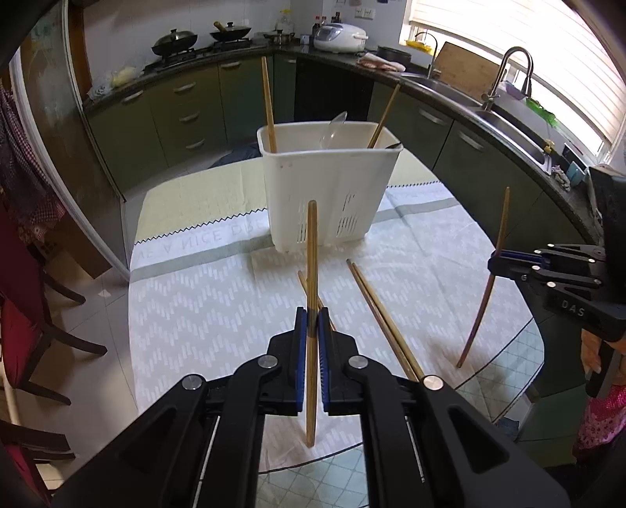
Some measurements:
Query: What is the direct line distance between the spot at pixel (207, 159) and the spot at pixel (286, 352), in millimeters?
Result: 1843 mm
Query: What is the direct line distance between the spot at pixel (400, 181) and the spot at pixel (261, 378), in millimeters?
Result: 456 mm
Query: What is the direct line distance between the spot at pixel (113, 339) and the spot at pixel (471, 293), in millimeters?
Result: 1370 mm
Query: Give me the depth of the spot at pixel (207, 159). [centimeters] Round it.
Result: 158 cm
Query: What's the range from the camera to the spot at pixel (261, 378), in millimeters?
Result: 69 mm
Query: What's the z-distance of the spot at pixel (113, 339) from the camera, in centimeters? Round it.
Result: 83 cm
